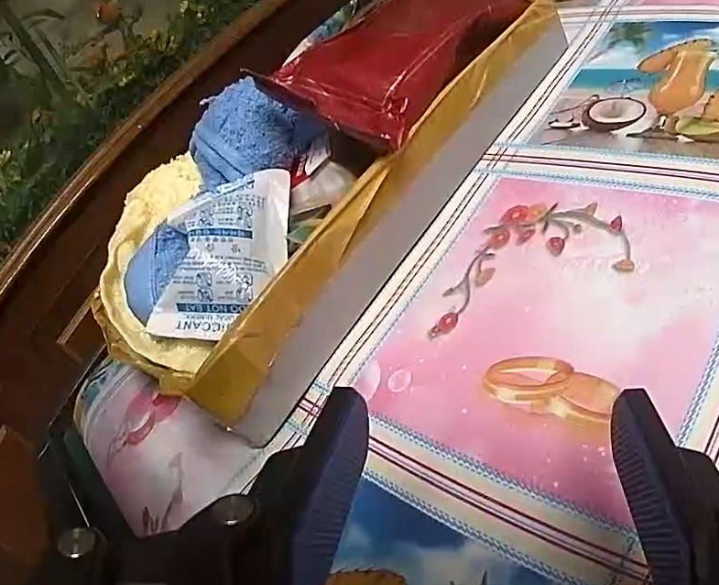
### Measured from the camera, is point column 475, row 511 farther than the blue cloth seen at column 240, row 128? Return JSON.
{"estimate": false}

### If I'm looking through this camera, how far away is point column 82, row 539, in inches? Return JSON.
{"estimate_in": 3.1}

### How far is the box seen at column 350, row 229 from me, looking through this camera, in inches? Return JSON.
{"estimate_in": 8.8}

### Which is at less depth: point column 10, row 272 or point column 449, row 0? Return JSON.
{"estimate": "point column 449, row 0"}

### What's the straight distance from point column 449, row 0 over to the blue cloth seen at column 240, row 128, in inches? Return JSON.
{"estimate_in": 4.9}

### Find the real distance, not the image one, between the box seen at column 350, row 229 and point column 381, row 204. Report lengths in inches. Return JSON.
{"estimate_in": 0.7}

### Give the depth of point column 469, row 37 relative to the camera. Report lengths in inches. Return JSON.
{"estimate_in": 10.0}

